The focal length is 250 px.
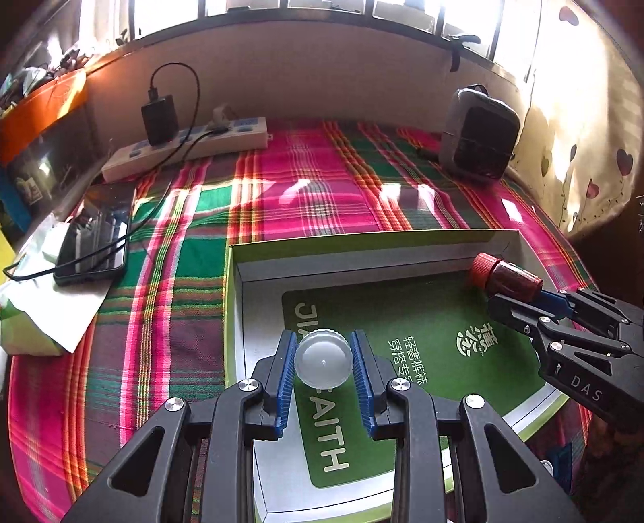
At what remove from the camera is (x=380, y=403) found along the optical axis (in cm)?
7.1

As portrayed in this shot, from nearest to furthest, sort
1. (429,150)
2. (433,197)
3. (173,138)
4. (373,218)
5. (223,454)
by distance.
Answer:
(223,454), (373,218), (433,197), (173,138), (429,150)

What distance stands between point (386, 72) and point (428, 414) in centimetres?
48.6

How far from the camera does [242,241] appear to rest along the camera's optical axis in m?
0.18

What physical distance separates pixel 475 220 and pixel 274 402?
0.898ft

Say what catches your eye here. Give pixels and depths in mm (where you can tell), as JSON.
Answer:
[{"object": "green printed card", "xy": [403, 322], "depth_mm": 152}, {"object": "small translucent white plastic bottle", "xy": [324, 358], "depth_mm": 103}, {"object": "black phone", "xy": [97, 241]}, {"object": "white power strip", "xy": [189, 145], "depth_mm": 260}]

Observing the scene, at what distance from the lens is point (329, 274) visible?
0.17 meters

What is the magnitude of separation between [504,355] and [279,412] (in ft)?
0.54

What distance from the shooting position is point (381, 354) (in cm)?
13.8

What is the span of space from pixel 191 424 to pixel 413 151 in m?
0.41

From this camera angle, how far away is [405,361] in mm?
136

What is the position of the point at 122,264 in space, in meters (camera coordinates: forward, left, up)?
(0.152, 0.159, 0.007)

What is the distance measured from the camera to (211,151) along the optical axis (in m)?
0.28

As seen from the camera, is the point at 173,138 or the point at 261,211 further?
the point at 173,138

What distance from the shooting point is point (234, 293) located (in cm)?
13.2

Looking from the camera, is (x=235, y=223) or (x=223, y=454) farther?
(x=235, y=223)

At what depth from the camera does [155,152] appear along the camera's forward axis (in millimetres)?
247

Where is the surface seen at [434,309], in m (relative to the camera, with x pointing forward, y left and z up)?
(0.159, -0.079, -0.025)
